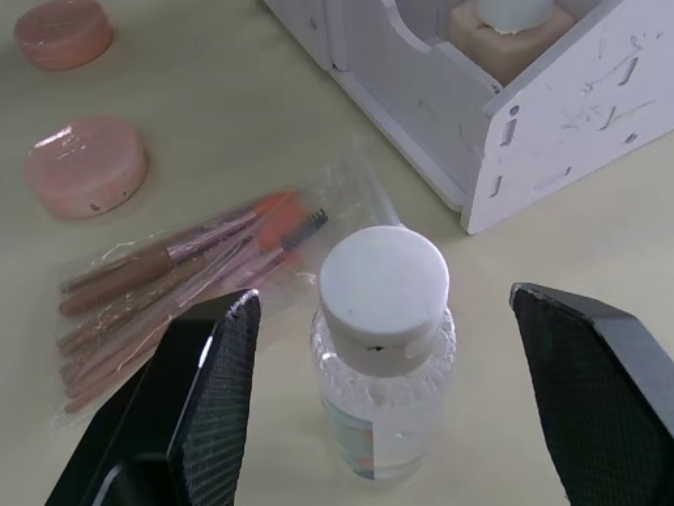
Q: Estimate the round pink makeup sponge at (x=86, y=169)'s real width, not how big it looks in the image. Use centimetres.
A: Approximately 5.3cm.
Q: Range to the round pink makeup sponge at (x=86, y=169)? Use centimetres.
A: Approximately 23.9cm.
